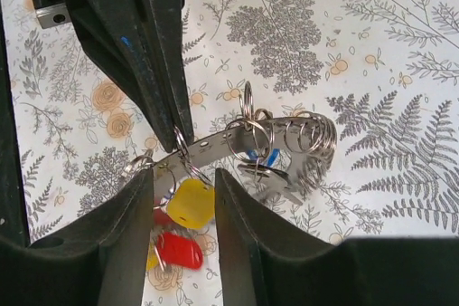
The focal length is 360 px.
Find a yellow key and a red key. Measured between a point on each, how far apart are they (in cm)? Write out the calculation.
Yellow key: pixel (191, 205), depth ≈ 17.9 cm
Red key: pixel (179, 251), depth ≈ 27.5 cm
Difference in the image plane ≈ 5.6 cm
Depth difference = 27.5 - 17.9 = 9.6 cm
Straight-line distance = √(difference in the image plane² + depth difference²) = √(5.6² + 9.6²) = 11.1 cm
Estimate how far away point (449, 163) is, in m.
0.26
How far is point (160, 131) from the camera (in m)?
0.15
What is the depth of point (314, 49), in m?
0.33
